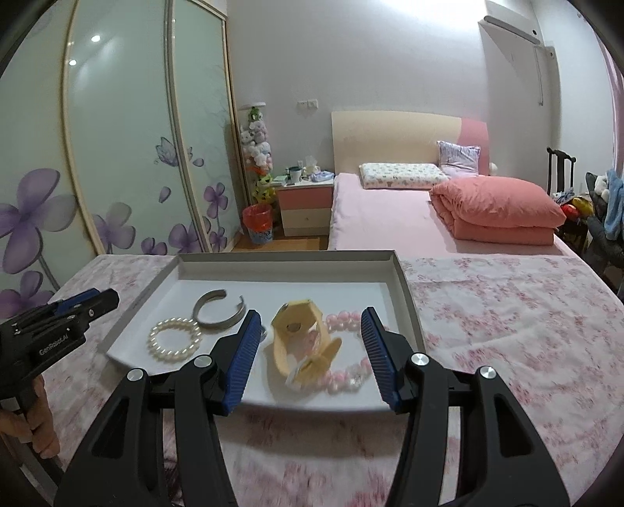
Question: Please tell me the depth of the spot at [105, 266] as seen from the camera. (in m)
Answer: 0.41

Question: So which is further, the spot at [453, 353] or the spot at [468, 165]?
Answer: spot at [468, 165]

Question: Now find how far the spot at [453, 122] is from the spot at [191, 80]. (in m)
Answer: 2.10

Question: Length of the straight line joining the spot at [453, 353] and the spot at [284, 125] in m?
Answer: 2.12

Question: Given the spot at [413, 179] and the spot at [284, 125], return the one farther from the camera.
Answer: spot at [284, 125]

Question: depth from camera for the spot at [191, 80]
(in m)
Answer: 1.19

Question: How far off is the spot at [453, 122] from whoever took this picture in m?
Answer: 1.58

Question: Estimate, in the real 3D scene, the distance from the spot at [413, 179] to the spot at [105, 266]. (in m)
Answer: 1.70

